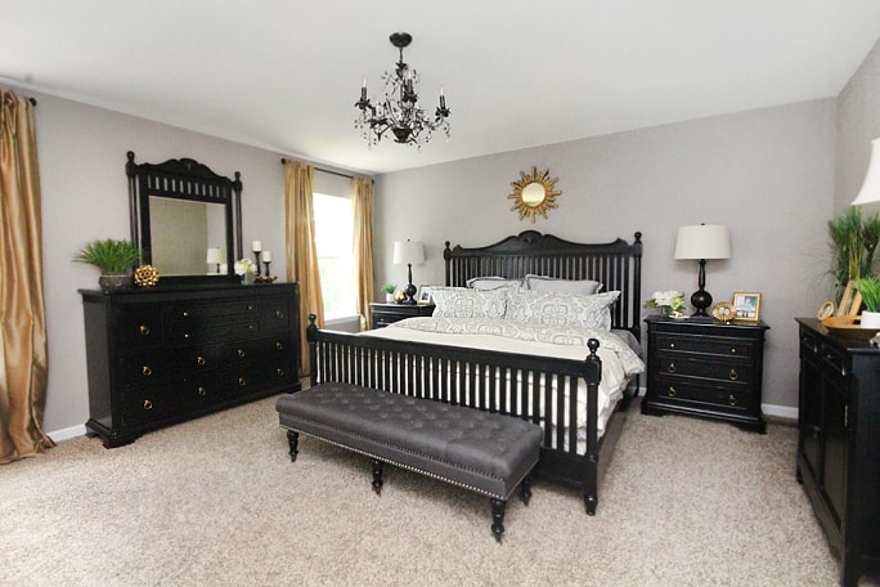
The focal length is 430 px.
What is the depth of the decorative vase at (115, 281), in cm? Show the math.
Edge pixels: (98, 283), (131, 279)
Actual size ≈ 25.4 cm
Apparent size = √((131 − 98)² + (283 − 279)²) = 33 px
Depth = focal length × actual size ÷ apparent size = 430 × 25.4 ÷ 33 = 331.0 cm
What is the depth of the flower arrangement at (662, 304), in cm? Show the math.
Edge pixels: (645, 301), (684, 303)
Actual size ≈ 34.1 cm
Apparent size = √((684 − 645)² + (303 − 301)²) = 39 px
Depth = focal length × actual size ÷ apparent size = 430 × 34.1 ÷ 39 = 376.0 cm
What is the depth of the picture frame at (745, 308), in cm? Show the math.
Edge pixels: (747, 291), (747, 322)
Actual size ≈ 25.0 cm
Apparent size = 322 − 291 = 31 px
Depth = focal length × actual size ÷ apparent size = 430 × 25.0 ÷ 31 = 346.8 cm
